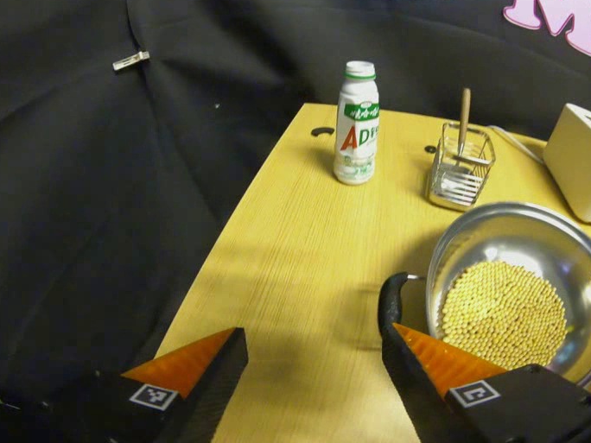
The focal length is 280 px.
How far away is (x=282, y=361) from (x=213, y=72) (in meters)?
0.698

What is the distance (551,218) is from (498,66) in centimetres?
51.5

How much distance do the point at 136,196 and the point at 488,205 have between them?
0.644 meters

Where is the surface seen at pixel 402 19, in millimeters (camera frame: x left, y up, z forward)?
(-231, 519, 436)

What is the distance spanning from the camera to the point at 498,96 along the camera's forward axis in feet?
1.692

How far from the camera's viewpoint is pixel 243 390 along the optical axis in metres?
0.219

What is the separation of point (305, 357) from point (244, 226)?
199 millimetres

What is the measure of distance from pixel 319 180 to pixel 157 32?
0.612 meters

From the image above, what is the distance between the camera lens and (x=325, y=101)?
0.659 metres

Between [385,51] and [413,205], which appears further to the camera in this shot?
[385,51]

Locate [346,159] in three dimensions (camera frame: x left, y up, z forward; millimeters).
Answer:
(-69, 98, 376)

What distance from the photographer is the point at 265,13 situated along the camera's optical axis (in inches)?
18.76

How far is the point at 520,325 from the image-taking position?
0.724 feet

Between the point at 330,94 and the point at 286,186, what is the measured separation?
39.7cm

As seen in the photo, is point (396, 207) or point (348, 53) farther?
point (348, 53)

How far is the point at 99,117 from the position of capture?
0.405 m

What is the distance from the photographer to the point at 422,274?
29.5 centimetres

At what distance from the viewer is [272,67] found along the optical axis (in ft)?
1.966

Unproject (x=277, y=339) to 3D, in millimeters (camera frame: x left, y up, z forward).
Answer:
(20, -135, 258)

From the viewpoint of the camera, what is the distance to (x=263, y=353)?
0.248 metres

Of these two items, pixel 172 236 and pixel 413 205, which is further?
pixel 172 236

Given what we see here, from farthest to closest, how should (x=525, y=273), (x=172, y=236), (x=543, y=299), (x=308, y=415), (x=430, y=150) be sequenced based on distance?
(x=172, y=236), (x=430, y=150), (x=525, y=273), (x=543, y=299), (x=308, y=415)

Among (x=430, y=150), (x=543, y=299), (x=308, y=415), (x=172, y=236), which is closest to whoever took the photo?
(x=308, y=415)
